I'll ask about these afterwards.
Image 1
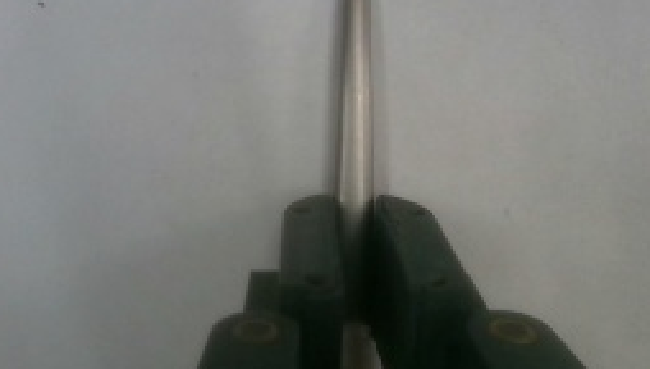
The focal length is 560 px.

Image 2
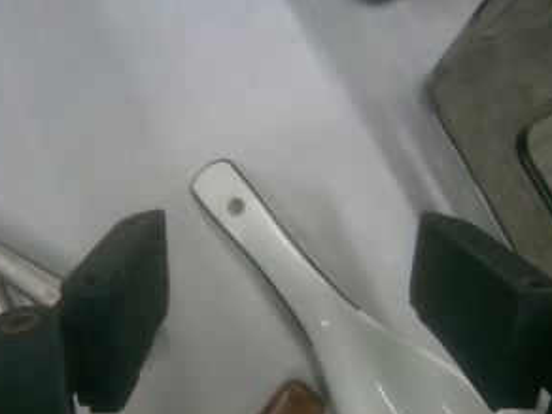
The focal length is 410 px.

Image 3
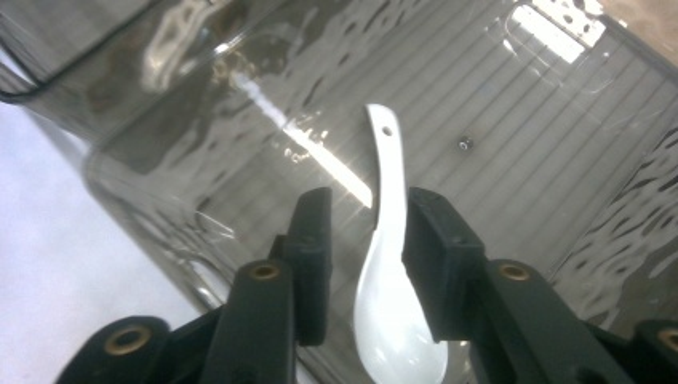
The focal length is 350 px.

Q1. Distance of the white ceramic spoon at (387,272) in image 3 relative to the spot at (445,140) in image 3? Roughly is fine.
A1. Approx. 79 mm.

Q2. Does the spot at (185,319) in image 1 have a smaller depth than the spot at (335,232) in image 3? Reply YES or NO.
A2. YES.

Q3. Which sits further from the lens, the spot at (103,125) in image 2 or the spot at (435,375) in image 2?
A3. The spot at (103,125) in image 2.

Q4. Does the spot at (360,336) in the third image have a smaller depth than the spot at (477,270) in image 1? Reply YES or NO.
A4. NO.

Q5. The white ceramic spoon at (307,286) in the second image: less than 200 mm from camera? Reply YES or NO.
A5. YES.

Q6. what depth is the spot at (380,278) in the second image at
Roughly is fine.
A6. Approx. 141 mm.

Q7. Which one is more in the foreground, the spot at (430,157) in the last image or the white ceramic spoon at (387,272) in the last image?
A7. The white ceramic spoon at (387,272) in the last image.

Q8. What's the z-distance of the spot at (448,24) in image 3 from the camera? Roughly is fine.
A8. Approx. 203 mm.

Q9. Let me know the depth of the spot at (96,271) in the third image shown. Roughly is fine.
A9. Approx. 168 mm.

